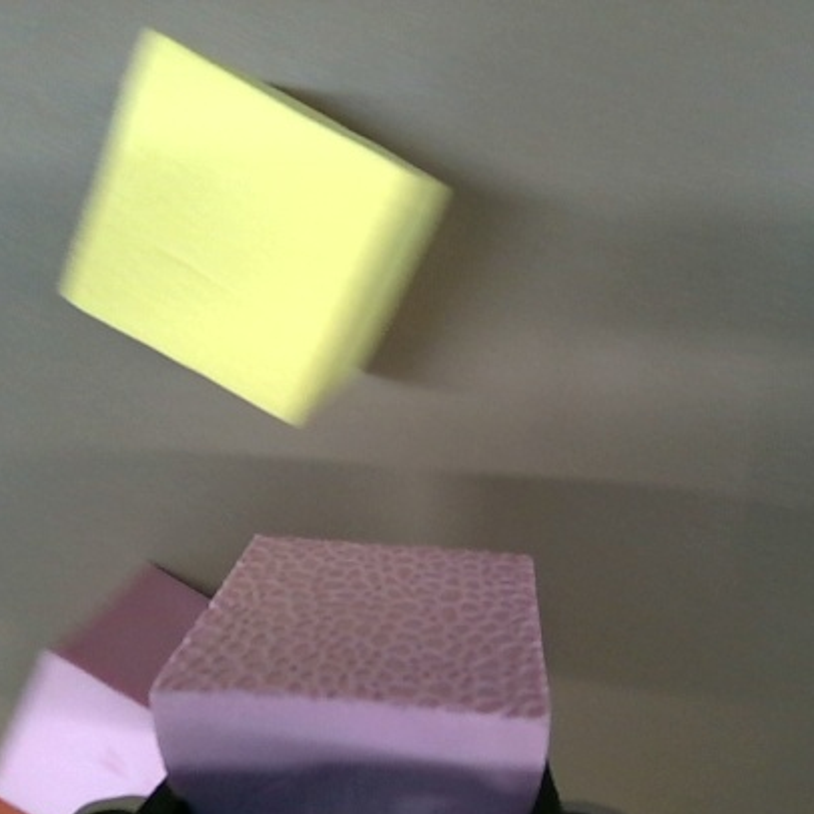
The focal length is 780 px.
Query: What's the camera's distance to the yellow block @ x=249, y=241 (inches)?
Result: About 6.4in.
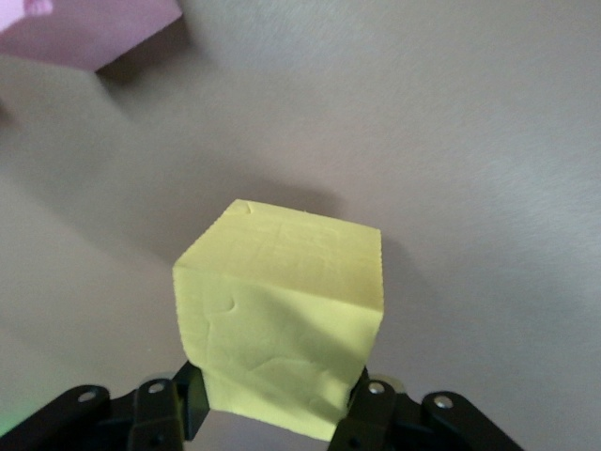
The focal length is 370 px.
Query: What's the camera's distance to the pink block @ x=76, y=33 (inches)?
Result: About 5.9in.
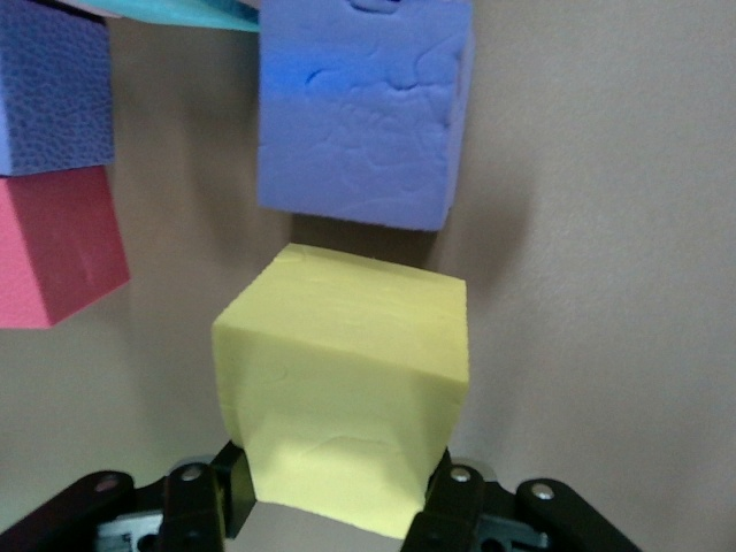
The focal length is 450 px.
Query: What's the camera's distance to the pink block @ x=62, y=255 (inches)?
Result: About 7.3in.
